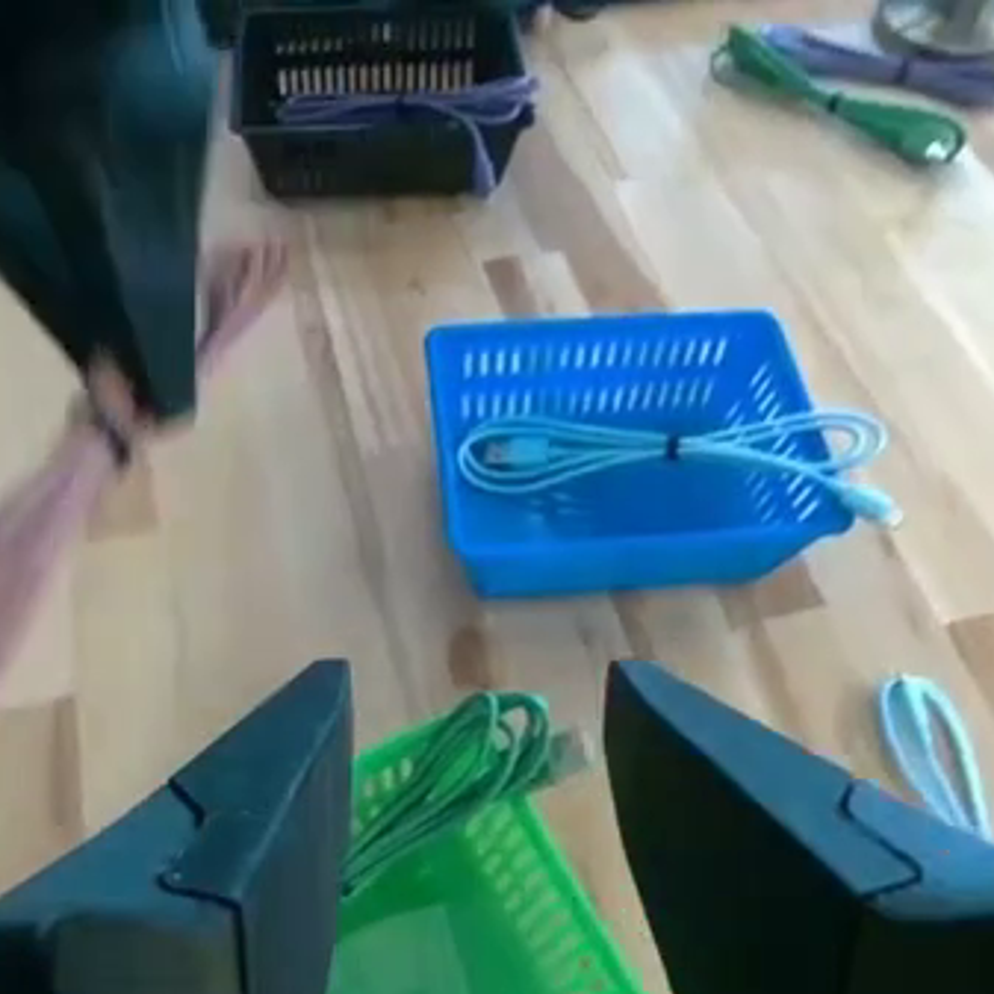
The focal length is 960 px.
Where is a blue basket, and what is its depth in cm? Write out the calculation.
Pixel: (694, 381)
Endpoints: (630, 316), (648, 584)
Span in pixels = √((648 − 630)² + (584 − 316)²) = 269 px
Actual span ≈ 11.9 cm
Distance = focal length × actual span / span in pixels = 960 × 11.9 / 269 = 42.5 cm
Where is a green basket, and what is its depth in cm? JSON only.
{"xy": [479, 968], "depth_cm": 32.9}
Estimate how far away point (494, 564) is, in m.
0.365
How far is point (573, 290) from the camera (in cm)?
50.4
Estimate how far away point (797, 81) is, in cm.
58.2
